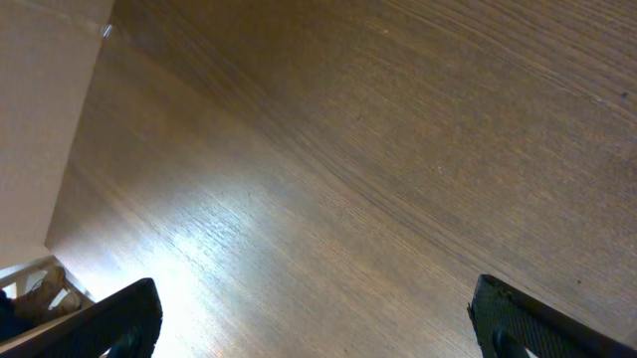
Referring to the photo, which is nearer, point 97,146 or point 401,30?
point 401,30

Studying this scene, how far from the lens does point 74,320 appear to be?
0.226ft

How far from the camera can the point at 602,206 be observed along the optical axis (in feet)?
0.82

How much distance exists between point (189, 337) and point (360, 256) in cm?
27.9

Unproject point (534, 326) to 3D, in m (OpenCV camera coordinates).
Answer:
(0.046, 0.032, 0.069)

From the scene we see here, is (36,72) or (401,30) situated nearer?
(401,30)

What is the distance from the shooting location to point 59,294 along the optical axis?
1.796 ft

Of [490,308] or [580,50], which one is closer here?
[490,308]

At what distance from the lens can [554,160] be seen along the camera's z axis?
0.845 feet

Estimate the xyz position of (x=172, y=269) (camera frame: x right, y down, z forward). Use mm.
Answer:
(-197, 121, 431)

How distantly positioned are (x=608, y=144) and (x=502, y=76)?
9.4 cm

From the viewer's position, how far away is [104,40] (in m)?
0.43

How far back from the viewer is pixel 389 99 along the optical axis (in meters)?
0.30

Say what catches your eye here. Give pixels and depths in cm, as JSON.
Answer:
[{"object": "table", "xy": [347, 149], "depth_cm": 32.1}]

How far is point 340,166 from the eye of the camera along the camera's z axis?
326 millimetres

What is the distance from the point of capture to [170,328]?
447 mm

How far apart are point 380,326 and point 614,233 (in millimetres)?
215

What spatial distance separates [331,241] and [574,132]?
0.756 ft
